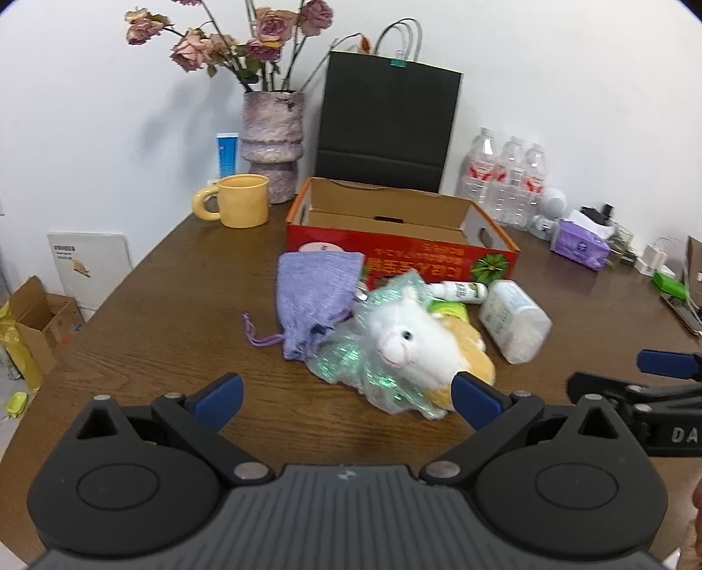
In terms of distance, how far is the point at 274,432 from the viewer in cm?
24.4

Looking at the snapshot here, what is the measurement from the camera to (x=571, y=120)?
0.598 metres

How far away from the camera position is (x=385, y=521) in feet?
0.149

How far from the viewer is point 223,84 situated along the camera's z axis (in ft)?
1.973

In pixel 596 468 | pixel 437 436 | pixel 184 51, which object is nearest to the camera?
pixel 596 468

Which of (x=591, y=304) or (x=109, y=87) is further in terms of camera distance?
(x=109, y=87)

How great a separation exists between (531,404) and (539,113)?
812mm

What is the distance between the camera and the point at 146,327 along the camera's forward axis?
1.053 feet

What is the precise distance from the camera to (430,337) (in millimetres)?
236

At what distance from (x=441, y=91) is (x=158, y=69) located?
0.665 m

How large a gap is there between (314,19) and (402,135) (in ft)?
0.901

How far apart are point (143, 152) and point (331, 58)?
549 millimetres

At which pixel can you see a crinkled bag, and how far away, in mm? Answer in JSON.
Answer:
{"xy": [373, 373], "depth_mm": 256}

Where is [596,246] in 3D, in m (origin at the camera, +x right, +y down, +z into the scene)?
(0.558, -0.109, 0.576)

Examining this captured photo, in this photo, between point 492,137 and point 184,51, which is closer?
point 184,51

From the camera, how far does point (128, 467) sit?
0.050 m

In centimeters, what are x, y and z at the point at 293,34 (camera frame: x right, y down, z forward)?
(-9.4, -44.3, 42.1)

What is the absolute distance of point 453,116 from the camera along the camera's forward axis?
1.740 ft

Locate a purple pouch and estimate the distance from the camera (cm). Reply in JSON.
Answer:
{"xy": [314, 297], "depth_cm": 31.4}
